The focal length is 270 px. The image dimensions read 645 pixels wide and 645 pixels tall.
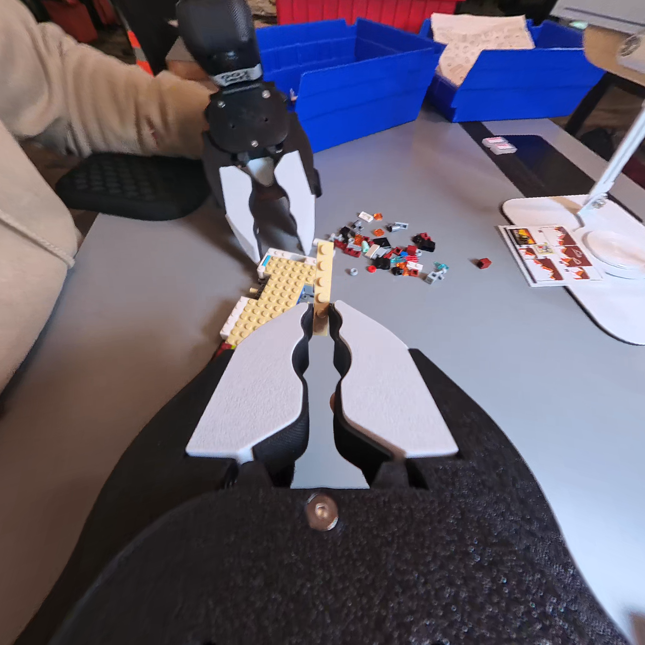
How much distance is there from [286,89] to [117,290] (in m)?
0.492

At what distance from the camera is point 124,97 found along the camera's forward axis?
316 mm

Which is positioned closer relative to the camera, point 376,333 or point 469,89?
point 376,333

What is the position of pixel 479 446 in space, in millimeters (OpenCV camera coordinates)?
(37, 30, 64)

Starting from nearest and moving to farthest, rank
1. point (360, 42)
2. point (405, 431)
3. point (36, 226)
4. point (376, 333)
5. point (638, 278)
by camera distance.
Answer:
1. point (405, 431)
2. point (376, 333)
3. point (36, 226)
4. point (638, 278)
5. point (360, 42)

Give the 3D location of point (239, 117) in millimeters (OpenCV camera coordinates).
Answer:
(-73, -180, 238)

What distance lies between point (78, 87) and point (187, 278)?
27.1cm

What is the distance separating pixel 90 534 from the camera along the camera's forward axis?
50 millimetres

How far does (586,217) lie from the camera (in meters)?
0.345

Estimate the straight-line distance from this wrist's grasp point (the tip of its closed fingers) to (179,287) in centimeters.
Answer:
18.8

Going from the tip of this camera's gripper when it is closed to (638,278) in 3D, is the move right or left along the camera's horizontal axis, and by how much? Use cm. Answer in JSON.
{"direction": "right", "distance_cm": 34.2}

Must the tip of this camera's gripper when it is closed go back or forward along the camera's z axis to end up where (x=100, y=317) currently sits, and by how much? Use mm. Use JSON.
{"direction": "forward", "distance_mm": 99}

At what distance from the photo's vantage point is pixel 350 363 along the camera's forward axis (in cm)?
8.9

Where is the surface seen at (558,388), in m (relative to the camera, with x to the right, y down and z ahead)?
(0.196, 0.055, 0.224)

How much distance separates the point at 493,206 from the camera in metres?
0.364

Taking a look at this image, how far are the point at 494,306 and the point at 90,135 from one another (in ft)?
1.692

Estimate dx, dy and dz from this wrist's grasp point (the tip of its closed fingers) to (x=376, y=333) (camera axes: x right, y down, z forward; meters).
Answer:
(0.021, 0.012, -0.041)

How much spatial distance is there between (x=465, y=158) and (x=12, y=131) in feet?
1.925

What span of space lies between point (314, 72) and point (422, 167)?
0.194 m

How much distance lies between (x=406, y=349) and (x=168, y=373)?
199 millimetres

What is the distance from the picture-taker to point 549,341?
0.249 metres

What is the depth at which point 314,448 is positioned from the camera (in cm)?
19.2

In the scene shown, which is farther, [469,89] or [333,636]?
[469,89]

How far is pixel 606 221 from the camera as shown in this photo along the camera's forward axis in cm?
34.3

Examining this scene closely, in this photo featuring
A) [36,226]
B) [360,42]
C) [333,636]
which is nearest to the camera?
[333,636]

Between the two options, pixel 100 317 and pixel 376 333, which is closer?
pixel 376 333

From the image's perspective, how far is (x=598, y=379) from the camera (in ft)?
0.755
